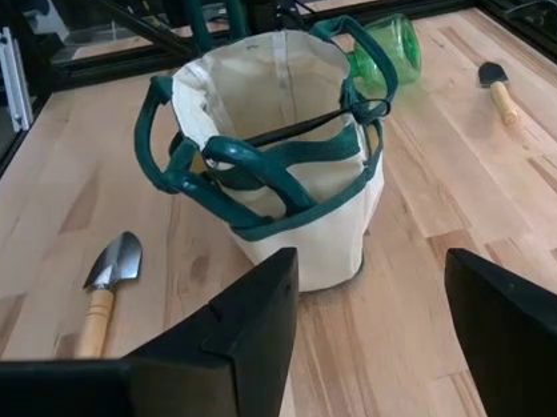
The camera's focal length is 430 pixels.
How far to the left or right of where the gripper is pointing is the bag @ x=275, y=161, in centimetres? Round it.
5 left
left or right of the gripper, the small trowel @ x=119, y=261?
left
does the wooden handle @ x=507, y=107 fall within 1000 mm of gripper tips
yes
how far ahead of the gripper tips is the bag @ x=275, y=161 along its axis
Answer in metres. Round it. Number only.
0.14
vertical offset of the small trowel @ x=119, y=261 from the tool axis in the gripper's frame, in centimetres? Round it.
14 down
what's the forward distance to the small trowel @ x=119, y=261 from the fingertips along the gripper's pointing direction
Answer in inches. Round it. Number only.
10
